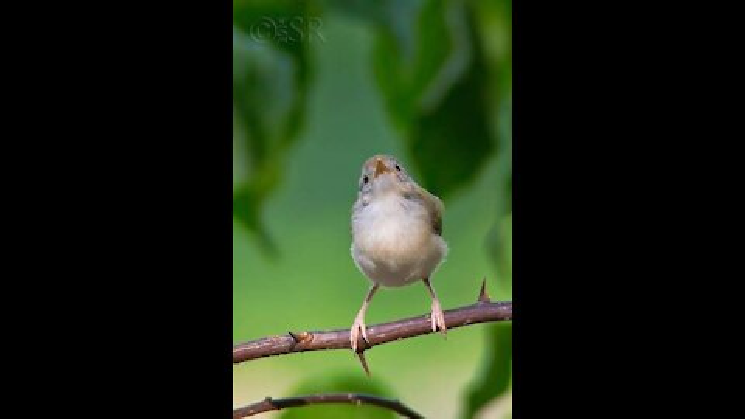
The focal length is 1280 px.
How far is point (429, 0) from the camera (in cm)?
36.5
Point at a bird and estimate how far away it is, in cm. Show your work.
Pixel: (395, 236)
Edges: (368, 373), (391, 155)
Size in pixels = sqrt((391 - 368)^2 + (373 - 155)^2) = 219 px
Physical size ≈ 8.5 cm
Distance = focal length * physical size / size in pixels = 1280 * 8.5 / 219 = 49.7 cm
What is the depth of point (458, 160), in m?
0.371
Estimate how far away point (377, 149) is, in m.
0.467
